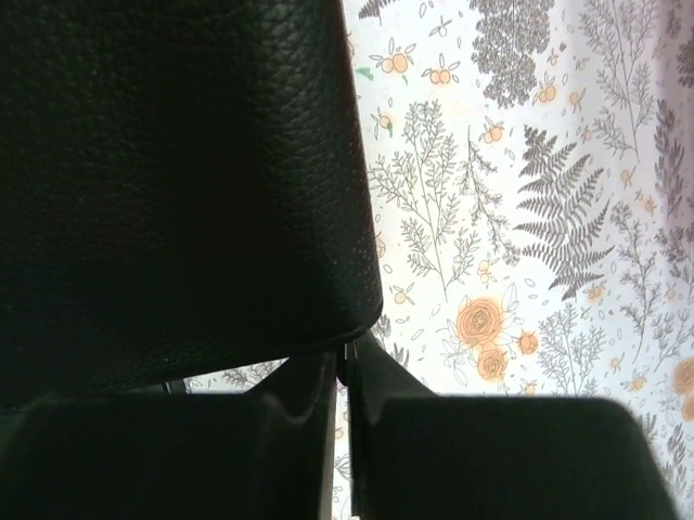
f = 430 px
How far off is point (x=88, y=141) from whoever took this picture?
Point (x=88, y=141) is at a depth of 68 millimeters.
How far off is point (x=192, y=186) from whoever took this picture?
Point (x=192, y=186) is at a depth of 74 millimeters.
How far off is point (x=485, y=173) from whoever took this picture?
Point (x=485, y=173) is at a depth of 336 millimeters.
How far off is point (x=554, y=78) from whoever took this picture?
Point (x=554, y=78) is at a depth of 340 millimeters.
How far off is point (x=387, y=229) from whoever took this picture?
Point (x=387, y=229) is at a depth of 321 millimeters.
